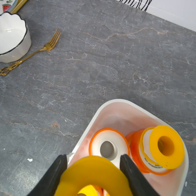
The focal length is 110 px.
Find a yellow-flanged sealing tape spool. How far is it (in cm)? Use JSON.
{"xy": [92, 175], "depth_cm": 7.7}
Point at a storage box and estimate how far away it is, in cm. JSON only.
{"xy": [115, 102], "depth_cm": 20.3}
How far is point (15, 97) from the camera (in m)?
0.280
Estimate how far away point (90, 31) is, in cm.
34.3
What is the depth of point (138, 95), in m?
0.275
